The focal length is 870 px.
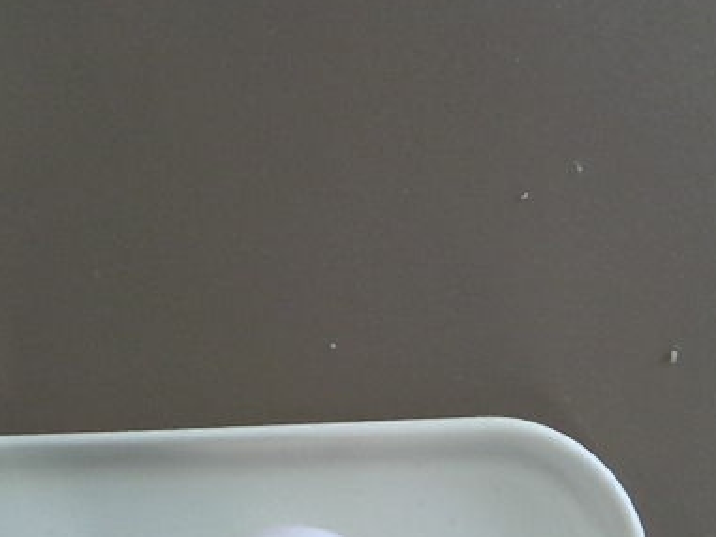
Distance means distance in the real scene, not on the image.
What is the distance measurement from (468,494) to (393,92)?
104 mm

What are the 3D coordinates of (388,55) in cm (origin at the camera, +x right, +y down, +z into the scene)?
(0.8, -5.5, 22.6)

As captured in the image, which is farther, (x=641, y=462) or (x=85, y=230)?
(x=85, y=230)

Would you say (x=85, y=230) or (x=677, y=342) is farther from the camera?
(x=85, y=230)

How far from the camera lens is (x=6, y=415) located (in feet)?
0.771

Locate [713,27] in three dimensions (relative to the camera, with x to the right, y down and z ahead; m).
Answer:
(0.088, -0.060, 0.216)

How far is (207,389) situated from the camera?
0.749 ft

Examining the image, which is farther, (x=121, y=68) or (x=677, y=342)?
(x=121, y=68)

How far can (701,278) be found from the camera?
0.214m

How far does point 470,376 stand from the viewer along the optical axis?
220 mm

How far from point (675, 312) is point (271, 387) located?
0.103 m

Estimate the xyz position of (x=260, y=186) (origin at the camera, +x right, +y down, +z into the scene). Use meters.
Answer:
(-0.026, -0.022, 0.229)

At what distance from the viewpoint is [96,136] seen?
0.236 meters

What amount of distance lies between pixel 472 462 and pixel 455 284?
45 millimetres

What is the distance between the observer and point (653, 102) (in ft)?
0.712

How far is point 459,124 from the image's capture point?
22.3 centimetres

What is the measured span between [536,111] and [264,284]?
0.272 ft

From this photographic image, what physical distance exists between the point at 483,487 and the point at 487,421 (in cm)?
1.7

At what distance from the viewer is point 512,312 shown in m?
0.219

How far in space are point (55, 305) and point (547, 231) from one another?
0.433 feet

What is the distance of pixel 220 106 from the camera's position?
0.231 metres
